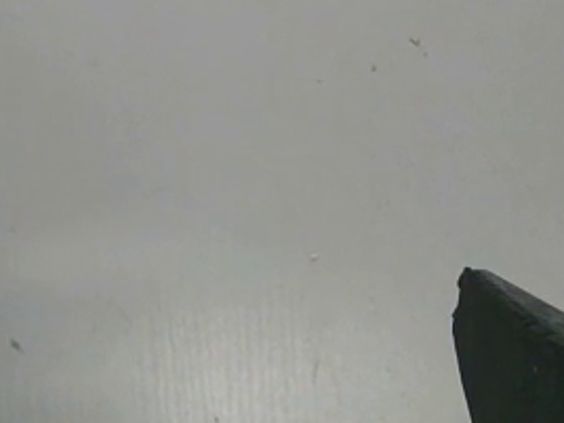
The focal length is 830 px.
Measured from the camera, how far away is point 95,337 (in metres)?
0.339

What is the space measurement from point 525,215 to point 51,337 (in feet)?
0.764

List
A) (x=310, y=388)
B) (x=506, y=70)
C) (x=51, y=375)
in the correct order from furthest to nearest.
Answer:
(x=506, y=70)
(x=310, y=388)
(x=51, y=375)

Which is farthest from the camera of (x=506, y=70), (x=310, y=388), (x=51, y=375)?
(x=506, y=70)

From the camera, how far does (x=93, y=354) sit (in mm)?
338

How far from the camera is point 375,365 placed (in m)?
0.377

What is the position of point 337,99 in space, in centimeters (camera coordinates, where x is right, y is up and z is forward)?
(2.6, 5.3, 39.3)

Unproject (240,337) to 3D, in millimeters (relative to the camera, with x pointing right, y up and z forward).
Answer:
(-18, -54, 359)

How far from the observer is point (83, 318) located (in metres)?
0.339

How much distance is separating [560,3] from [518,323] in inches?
14.34

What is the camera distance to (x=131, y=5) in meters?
0.368

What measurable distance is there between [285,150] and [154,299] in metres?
0.091

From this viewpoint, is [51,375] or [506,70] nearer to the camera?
[51,375]

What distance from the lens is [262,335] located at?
0.362m

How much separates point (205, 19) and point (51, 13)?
70 millimetres

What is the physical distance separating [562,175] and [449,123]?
66mm

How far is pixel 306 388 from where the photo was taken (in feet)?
1.197

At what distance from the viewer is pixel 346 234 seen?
15.07 inches

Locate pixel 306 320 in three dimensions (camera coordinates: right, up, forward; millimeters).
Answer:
(10, -48, 370)

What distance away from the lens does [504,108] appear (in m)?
0.421

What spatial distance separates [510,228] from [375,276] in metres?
0.076

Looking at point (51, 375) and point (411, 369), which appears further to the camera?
point (411, 369)
